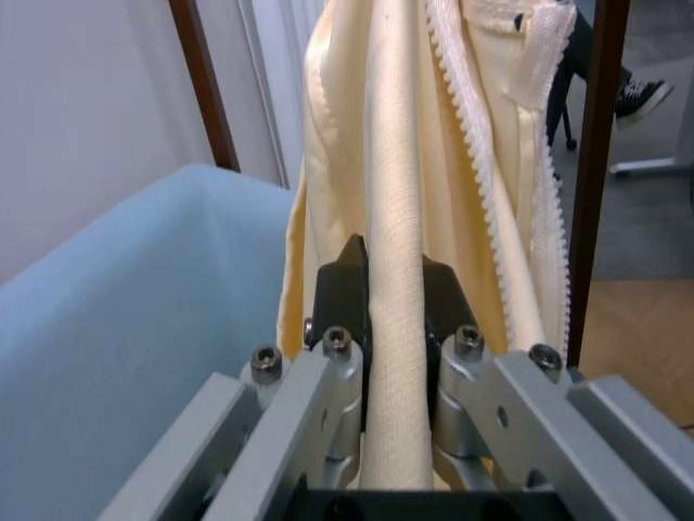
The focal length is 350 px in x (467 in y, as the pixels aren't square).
Which one is closer to the lens, the spot at pixel [668, 213] or the spot at pixel [30, 480], in this image?
Answer: the spot at pixel [30, 480]
Which one is closer to the lens, the spot at pixel [35, 137] or the spot at pixel [624, 180], in this image?
Answer: the spot at pixel [35, 137]
Which one is closer to the lens, the spot at pixel [159, 419] or the spot at pixel [198, 236], in this image?
Answer: the spot at pixel [159, 419]
depth from camera for the spot at pixel [132, 445]
Answer: around 50.4 cm
